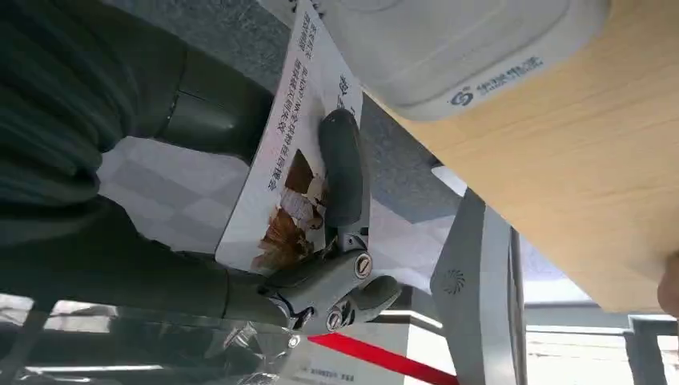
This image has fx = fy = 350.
<question>Is pixel column 494, row 351 nearer to the point the photo was taken from than the sensor at column 448, row 48?</question>
<answer>No</answer>
<question>From where the camera stands, is pixel column 427, row 231 or the wooden desk at column 576, row 184 closer?</question>
<answer>The wooden desk at column 576, row 184</answer>
<question>In terms of distance to the camera, which is greater: pixel column 499, row 172 or pixel column 514, row 38?</question>
<answer>Pixel column 499, row 172</answer>
<question>What's the camera's distance to pixel column 477, row 317? Roughly is fine.</question>
<answer>106 centimetres</answer>
<question>Which is the far one, pixel column 390, row 319 or pixel column 476, row 139?</question>
<answer>Pixel column 390, row 319</answer>
